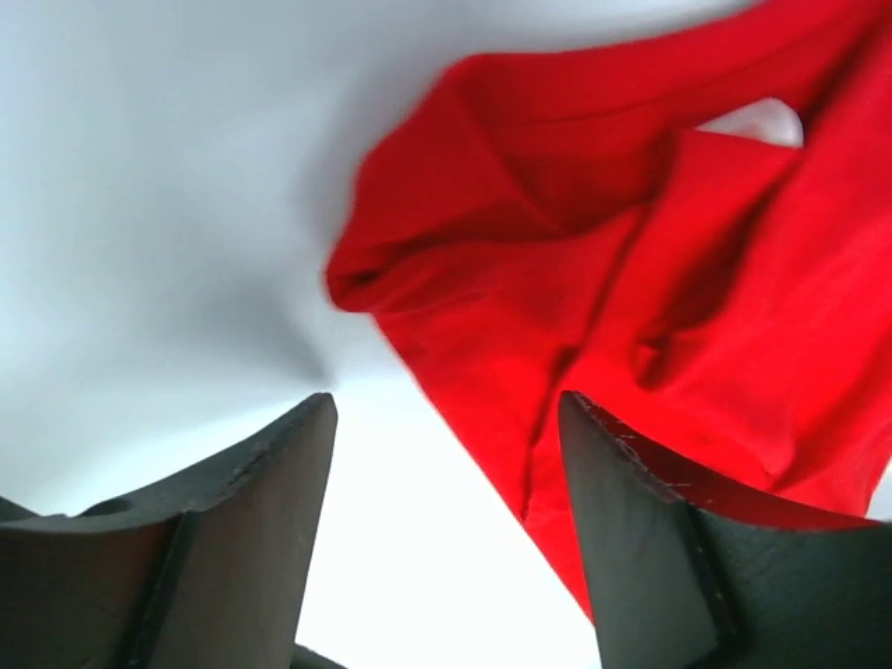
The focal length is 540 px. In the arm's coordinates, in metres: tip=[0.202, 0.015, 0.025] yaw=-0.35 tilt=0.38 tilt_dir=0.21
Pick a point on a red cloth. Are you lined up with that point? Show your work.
Red cloth: pixel (549, 237)
Where the gripper would land: (429, 364)
Gap right in the image ≈ 0.034 m
Gap up in the image ≈ 0.038 m
Image right, in the arm's axes = (cos(yaw), sin(yaw)) = (cos(-0.35), sin(-0.35)) = (0.939, -0.343)
Image up, in the arm's axes = (-sin(yaw), cos(yaw)) = (0.343, 0.939)
Move = gap right × image right + gap up × image up = 0.034 × (0.939, -0.343) + 0.038 × (0.343, 0.939) = (0.045, 0.024) m
Target = tip + move = (0.202, 0.015) + (0.045, 0.024) = (0.247, 0.039) m
Distance to move = √(0.045² + 0.024²) = 0.051 m
Lined up (within 0.02 m)? 0.051 ≥ 0.02, so no
